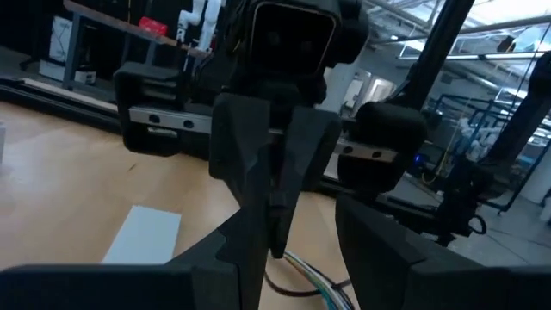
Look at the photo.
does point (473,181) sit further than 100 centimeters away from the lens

no

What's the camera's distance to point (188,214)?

32.9 centimeters

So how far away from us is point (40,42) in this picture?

333.5 centimeters

